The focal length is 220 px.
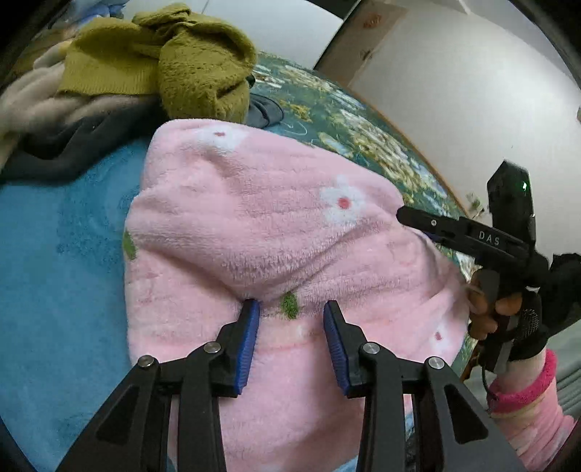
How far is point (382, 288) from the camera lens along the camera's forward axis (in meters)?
0.134

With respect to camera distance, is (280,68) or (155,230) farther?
(280,68)

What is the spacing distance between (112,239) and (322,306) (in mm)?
168

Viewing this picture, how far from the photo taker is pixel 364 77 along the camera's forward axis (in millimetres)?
2249

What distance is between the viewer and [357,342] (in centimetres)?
8.1

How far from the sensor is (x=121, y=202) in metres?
0.158

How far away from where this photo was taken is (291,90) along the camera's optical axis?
0.557m

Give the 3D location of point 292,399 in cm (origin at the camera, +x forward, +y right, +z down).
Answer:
(8.6, 0.1, 7.0)

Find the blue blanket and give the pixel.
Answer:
[65,225]

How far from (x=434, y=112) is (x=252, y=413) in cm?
260.1

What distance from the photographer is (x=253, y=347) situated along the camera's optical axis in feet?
0.298

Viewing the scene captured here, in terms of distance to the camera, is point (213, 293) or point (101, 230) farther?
point (101, 230)

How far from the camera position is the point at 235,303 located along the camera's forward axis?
0.108 metres

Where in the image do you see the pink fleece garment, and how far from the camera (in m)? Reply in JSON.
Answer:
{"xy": [254, 225], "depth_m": 0.109}

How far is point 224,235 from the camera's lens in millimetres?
101

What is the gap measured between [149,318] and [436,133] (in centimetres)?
248.0

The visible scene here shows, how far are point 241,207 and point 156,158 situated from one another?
2.57 inches

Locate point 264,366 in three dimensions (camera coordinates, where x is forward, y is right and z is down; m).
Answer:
(0.095, -0.012, 0.056)
